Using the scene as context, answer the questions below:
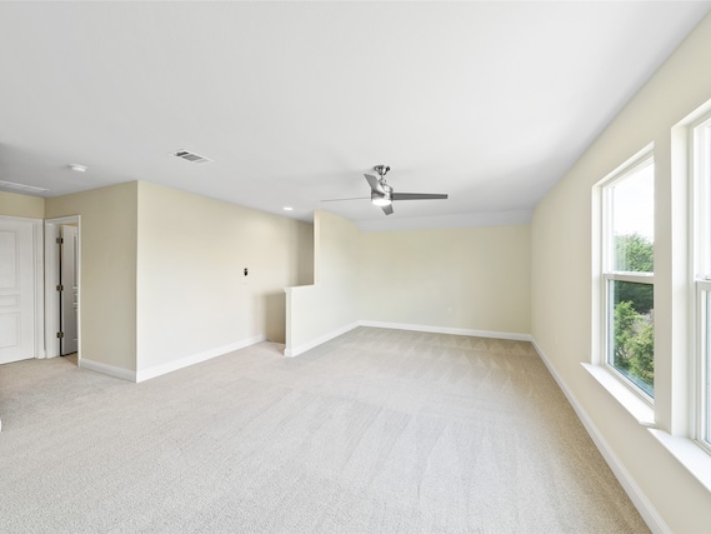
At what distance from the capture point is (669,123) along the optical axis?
4.32 feet

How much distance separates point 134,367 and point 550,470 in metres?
4.27

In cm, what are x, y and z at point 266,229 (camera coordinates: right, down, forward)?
(-167, -71, 534)

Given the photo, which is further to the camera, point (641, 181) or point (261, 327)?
point (261, 327)

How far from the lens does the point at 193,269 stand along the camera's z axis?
405 centimetres

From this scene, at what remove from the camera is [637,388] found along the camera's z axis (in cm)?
174

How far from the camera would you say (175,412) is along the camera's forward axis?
269 cm

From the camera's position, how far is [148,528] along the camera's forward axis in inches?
59.3

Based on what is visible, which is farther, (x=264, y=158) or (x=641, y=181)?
(x=264, y=158)

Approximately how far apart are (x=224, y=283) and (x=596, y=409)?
4.73 metres

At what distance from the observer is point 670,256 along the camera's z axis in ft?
4.32

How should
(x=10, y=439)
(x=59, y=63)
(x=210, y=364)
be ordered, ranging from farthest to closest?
(x=210, y=364), (x=10, y=439), (x=59, y=63)

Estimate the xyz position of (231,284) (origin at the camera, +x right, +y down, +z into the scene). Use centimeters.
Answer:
(-202, 29, 464)

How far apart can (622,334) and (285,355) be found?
3.97m

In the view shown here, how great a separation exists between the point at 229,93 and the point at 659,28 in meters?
2.12

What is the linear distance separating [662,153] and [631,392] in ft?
5.03

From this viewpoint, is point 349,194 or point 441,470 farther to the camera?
point 349,194

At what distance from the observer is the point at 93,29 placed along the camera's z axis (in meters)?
1.24

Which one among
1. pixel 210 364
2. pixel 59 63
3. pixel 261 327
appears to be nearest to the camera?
pixel 59 63

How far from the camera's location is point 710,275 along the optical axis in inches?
47.7

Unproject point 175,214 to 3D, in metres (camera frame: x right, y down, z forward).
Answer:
(-2.40, -0.70, 3.81)

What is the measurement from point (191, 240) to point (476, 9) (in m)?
4.12

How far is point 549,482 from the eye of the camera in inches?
66.9
